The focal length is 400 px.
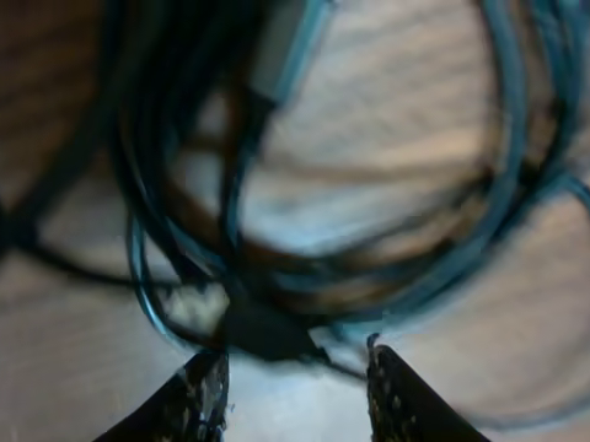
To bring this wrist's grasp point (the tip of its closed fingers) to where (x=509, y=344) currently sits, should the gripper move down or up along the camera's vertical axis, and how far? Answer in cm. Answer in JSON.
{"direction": "down", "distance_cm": 1.8}

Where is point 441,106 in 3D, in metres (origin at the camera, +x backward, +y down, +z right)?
(-0.105, -0.030, 0.039)

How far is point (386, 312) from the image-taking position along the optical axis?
0.139 metres

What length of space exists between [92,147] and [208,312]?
0.058m

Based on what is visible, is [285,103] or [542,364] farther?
[542,364]

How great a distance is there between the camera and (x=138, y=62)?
8.5cm

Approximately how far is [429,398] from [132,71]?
0.283ft

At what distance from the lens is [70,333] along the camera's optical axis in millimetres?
116

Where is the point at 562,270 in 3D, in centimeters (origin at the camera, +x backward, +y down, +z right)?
(-14.9, 1.9, 10.2)

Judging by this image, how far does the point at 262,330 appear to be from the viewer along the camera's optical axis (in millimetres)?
130

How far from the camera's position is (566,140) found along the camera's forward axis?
11.9 centimetres

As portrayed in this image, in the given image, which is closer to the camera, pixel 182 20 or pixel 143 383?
pixel 182 20

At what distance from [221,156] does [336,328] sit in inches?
2.87

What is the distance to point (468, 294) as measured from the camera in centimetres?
14.4

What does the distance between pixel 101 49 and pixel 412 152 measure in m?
0.079

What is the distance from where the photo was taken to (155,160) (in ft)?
0.315

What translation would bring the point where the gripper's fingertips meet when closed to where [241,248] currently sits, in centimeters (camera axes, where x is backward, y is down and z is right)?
(-1.8, -2.6, -1.6)

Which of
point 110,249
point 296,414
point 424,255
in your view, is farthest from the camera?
point 296,414

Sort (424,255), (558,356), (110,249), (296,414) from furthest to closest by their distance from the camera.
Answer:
(558,356) > (296,414) > (424,255) > (110,249)

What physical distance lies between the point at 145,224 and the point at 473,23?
9.6 centimetres

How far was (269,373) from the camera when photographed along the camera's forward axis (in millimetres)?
143

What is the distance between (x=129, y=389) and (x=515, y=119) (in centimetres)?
14.6

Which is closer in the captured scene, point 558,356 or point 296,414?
point 296,414

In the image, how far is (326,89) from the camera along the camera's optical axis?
0.315 feet

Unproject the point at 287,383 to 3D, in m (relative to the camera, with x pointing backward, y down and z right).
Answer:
(-0.148, 0.060, -0.003)

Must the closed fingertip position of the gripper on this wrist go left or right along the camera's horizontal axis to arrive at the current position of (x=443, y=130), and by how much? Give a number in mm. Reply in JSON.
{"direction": "right", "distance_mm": 39}

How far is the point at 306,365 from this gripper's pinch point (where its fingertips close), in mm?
53
